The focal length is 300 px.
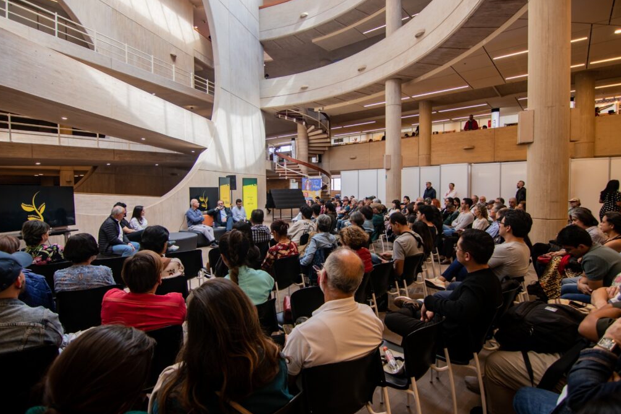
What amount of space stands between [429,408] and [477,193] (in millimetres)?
10386

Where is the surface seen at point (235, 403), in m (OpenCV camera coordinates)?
(-0.25, 0.65, 1.01)

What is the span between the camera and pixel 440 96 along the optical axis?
12.6m

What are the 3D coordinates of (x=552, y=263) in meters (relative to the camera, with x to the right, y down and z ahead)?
(2.37, 0.56, 2.99)

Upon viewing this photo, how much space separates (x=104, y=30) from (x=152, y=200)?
5798 millimetres

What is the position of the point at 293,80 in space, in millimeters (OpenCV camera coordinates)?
(-742, -5607, 13387)

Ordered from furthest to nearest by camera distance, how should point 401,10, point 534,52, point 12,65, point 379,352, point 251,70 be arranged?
point 251,70 → point 401,10 → point 12,65 → point 534,52 → point 379,352

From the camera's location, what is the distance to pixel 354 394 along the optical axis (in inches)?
59.4

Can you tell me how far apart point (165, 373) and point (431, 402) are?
6.34 ft

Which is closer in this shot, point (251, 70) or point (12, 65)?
point (12, 65)

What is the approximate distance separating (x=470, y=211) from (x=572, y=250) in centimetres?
415

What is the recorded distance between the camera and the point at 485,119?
2046 cm

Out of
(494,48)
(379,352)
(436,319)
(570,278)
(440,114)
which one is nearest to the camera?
(379,352)

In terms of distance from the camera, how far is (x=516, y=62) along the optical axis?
28.5 feet

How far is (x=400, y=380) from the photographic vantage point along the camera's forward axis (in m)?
1.81

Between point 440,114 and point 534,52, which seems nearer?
point 534,52

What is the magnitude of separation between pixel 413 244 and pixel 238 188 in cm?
939

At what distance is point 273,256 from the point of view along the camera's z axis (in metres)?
3.56

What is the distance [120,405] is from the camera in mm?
807

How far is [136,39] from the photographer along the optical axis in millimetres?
10915

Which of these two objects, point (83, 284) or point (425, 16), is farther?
point (425, 16)

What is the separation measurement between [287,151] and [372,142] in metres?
12.3

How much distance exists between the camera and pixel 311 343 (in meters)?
1.42
